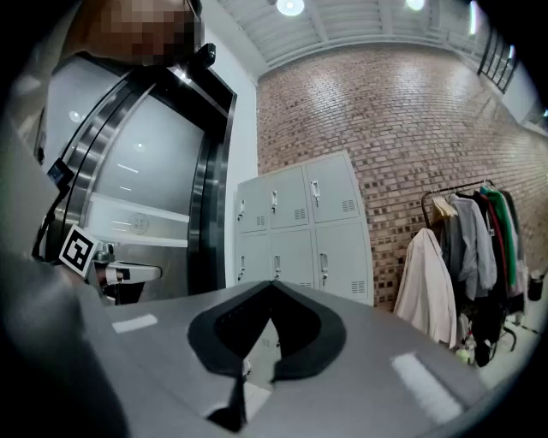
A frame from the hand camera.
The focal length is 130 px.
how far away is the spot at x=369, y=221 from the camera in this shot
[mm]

943 mm

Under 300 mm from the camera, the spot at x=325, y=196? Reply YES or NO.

NO

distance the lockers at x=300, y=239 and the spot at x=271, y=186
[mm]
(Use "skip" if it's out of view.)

440 mm

